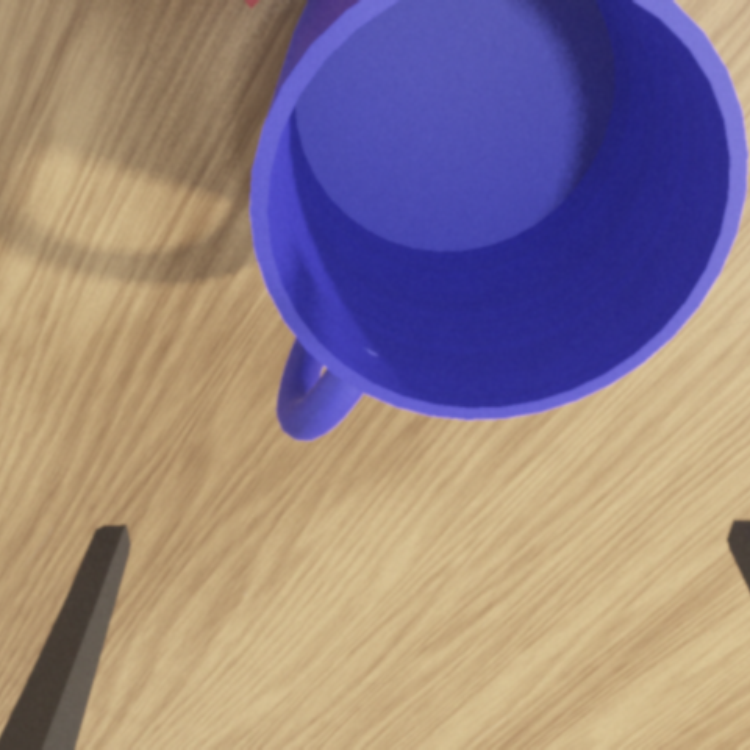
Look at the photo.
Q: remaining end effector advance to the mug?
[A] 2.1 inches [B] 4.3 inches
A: [B]
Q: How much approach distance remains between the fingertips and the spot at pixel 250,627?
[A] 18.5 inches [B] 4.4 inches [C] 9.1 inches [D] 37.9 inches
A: [B]
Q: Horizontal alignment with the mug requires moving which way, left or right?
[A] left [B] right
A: [B]
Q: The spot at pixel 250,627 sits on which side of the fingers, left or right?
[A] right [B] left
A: [B]
